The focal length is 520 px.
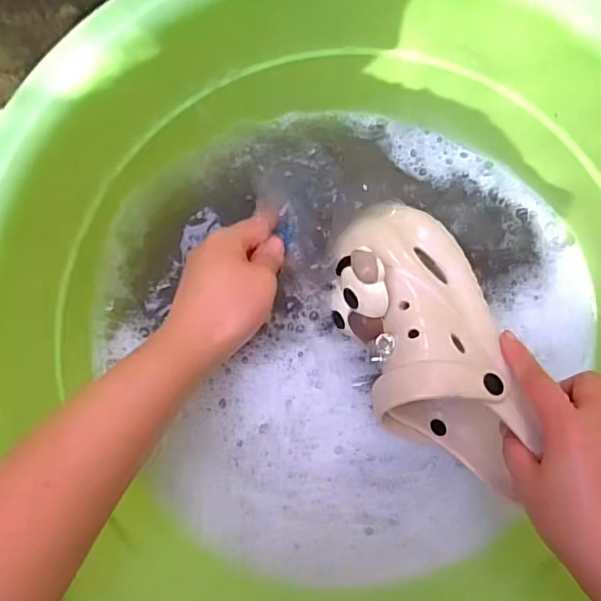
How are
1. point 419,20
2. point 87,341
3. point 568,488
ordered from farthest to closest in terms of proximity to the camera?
point 87,341 > point 419,20 > point 568,488

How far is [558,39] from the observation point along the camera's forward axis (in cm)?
30.3

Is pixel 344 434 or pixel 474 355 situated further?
pixel 344 434

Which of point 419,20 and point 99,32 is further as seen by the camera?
point 419,20

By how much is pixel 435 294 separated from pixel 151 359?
191 millimetres

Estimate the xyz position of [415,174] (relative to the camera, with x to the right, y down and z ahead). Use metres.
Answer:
(0.090, -0.095, 0.409)

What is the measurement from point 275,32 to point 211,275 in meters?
0.14

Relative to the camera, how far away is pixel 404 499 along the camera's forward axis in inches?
15.66

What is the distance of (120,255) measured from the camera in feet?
1.25

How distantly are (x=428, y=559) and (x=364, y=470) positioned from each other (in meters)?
0.09

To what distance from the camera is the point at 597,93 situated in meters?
0.31

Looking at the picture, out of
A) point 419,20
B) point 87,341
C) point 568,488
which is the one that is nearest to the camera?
point 568,488

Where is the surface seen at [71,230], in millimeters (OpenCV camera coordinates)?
(-136, -40, 332)

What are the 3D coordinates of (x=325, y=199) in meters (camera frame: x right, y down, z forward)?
(0.020, -0.074, 0.404)

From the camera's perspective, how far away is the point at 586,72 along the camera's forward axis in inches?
12.09

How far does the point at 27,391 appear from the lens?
0.32 meters

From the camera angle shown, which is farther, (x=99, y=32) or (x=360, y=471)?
(x=360, y=471)

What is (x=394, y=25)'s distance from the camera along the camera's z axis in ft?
1.07

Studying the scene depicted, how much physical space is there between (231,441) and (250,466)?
0.99 inches

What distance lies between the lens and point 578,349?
39.4 centimetres

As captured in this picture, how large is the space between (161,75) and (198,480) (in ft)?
0.88

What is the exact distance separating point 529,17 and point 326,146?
15.9 cm

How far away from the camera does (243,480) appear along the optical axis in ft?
1.28
